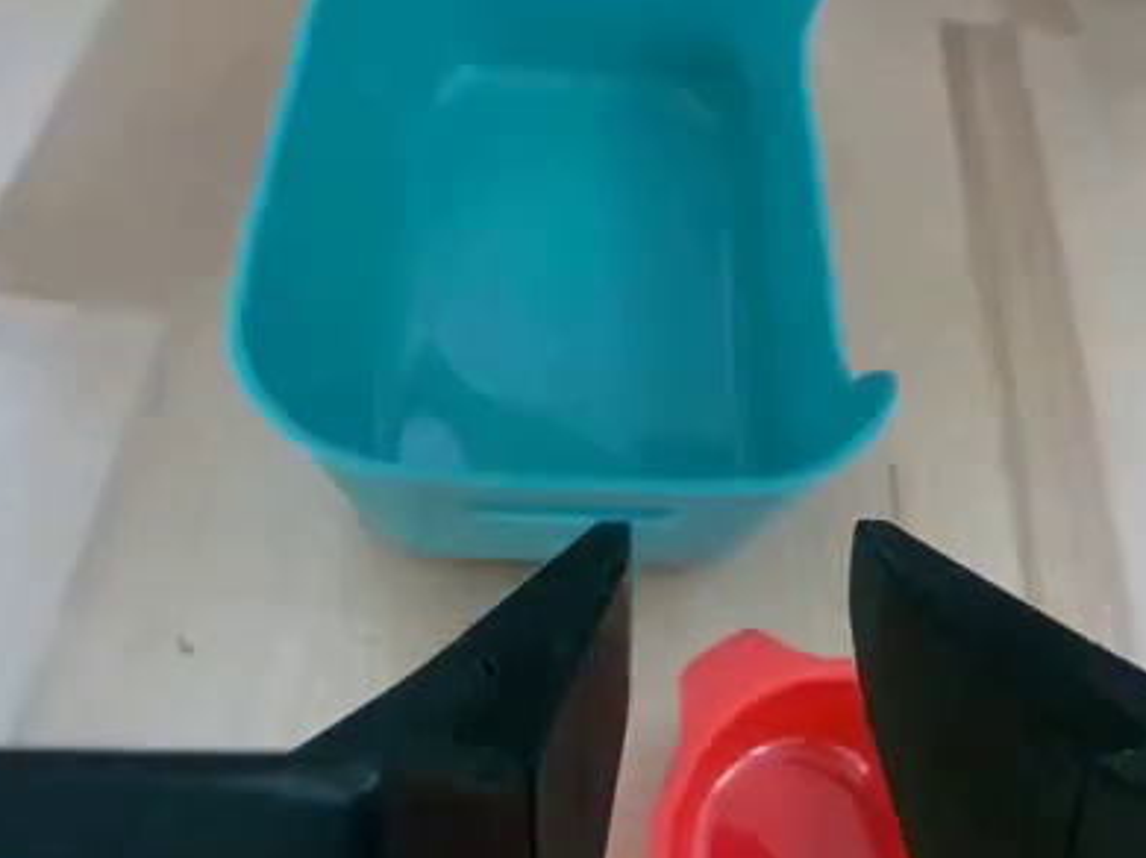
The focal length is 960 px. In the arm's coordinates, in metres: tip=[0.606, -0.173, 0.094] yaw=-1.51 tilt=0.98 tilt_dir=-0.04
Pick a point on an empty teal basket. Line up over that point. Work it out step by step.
Empty teal basket: at (539, 236)
Spot straight below the gripper: (634, 757)
Offset right in the picture ≈ -0.028 m
Offset up in the picture ≈ 0.121 m
Picture right, in the arm's axes = (cos(yaw), sin(yaw)) = (cos(-1.51), sin(-1.51)) = (0.061, -0.998)
Picture up, in the arm's axes = (-sin(yaw), cos(yaw)) = (0.998, 0.061)
Move = offset right × picture right + offset up × picture up = -0.028 × (0.061, -0.998) + 0.121 × (0.998, 0.061) = (0.119, 0.035) m
Target = tip + move = (0.606, -0.173) + (0.119, 0.035) = (0.725, -0.138) m
Length of the move = √(0.119² + 0.035²) = 0.124 m
Lined up to begin with (within 0.02 m)? 0.124 ≥ 0.02, so no
